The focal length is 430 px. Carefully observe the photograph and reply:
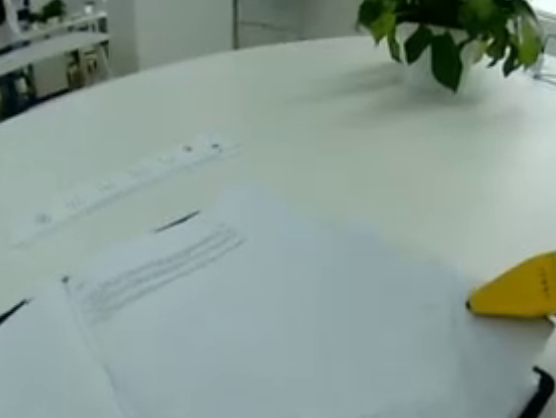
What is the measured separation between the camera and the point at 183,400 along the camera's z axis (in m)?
0.215

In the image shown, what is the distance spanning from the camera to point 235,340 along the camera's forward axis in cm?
25.0

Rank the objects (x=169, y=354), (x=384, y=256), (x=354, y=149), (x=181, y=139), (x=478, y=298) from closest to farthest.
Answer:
(x=478, y=298), (x=169, y=354), (x=384, y=256), (x=354, y=149), (x=181, y=139)

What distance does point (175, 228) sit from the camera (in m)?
0.364

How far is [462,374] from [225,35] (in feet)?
10.108

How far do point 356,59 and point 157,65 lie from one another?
2.037 meters

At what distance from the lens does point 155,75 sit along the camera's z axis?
947 millimetres

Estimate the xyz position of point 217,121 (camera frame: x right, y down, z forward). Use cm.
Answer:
(-9.3, -12.9, 61.9)

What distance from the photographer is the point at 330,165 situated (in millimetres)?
469

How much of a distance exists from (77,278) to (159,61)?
264.8 cm

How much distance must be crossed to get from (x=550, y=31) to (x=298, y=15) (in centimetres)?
190.3

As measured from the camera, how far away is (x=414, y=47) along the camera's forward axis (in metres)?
0.670

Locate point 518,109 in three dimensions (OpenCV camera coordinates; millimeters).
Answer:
(437, -202, 688)

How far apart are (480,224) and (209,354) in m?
0.268

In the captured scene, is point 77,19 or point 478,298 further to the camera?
point 77,19

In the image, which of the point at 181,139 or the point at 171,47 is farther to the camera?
the point at 171,47

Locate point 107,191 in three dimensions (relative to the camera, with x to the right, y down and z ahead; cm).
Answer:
(-19.5, -2.4, 45.3)

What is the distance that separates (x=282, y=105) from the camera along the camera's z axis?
0.670m

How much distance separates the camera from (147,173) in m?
0.483

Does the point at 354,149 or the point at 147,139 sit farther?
the point at 147,139

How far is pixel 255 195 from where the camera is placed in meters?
0.413

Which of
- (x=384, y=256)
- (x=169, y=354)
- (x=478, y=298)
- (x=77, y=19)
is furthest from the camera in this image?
(x=77, y=19)

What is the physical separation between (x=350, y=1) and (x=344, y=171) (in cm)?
268.5
